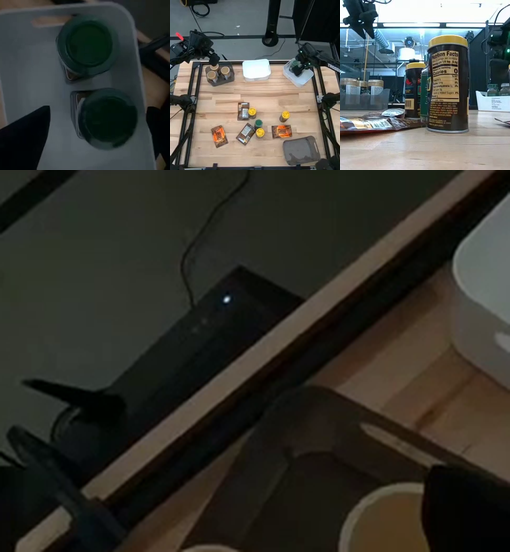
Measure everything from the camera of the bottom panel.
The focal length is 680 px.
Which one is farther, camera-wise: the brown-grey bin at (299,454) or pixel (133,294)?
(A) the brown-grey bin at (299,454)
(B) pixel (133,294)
(B)
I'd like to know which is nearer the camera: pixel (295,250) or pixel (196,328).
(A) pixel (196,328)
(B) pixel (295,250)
(A)
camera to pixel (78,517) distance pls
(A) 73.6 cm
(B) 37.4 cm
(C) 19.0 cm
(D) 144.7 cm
(B)
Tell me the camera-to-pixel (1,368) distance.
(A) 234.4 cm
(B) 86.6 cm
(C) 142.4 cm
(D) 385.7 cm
(C)
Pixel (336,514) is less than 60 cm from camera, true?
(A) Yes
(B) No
(A)
